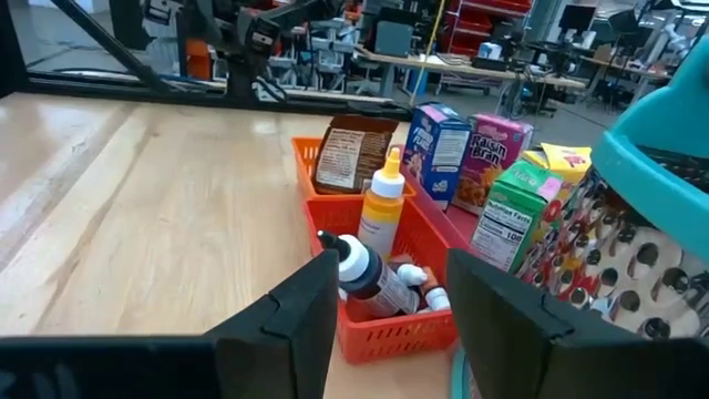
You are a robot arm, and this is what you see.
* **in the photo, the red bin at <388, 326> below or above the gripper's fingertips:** below
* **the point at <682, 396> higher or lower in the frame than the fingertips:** lower
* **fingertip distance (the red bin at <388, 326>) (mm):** 136
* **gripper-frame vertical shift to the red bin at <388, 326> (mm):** 100 down
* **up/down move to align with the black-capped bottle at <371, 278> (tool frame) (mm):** 78 down
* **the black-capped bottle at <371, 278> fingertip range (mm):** 136
